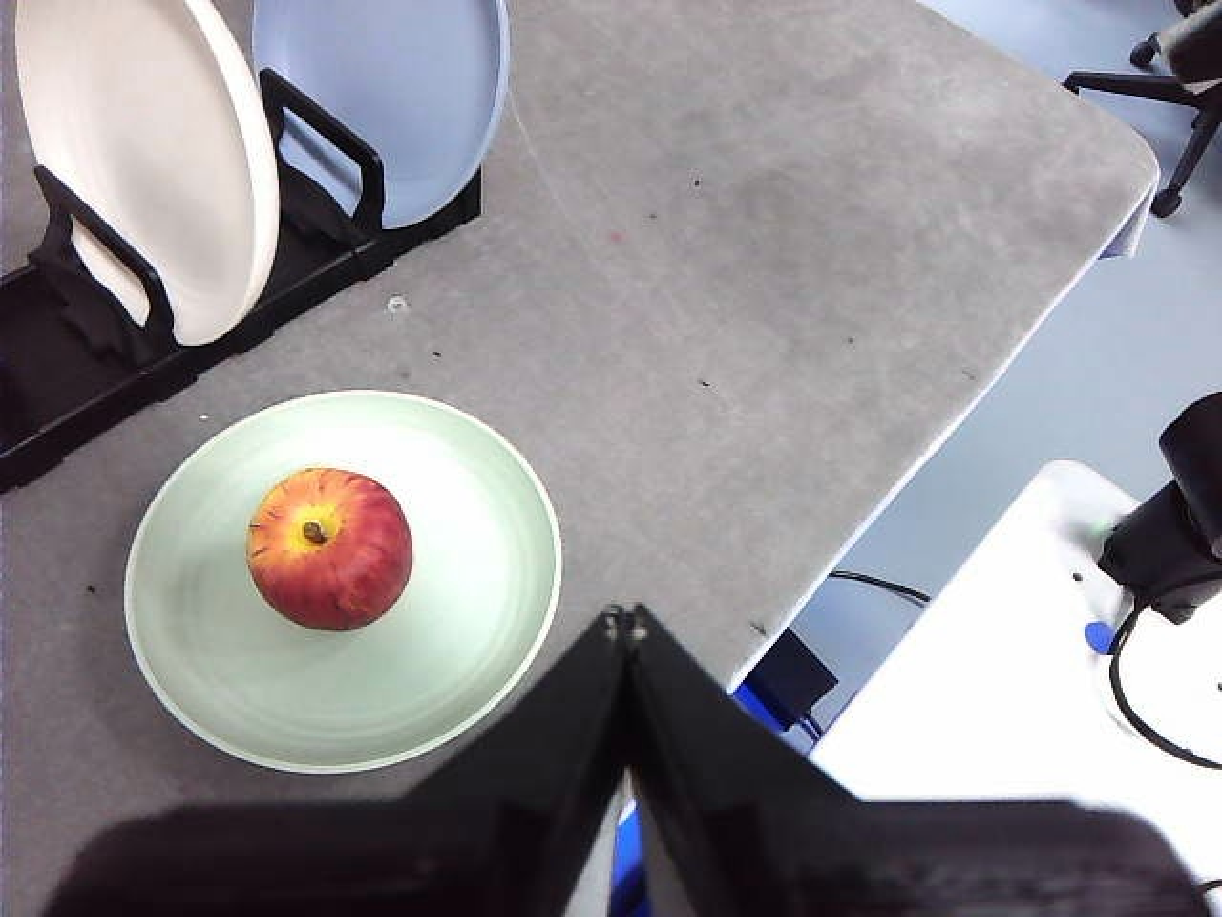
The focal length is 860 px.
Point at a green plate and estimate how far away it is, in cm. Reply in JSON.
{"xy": [461, 575], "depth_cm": 44.1}
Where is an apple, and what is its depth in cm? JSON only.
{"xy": [329, 547], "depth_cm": 37.5}
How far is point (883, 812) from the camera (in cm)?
5.6
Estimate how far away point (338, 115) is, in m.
0.535
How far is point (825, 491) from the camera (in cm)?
51.0
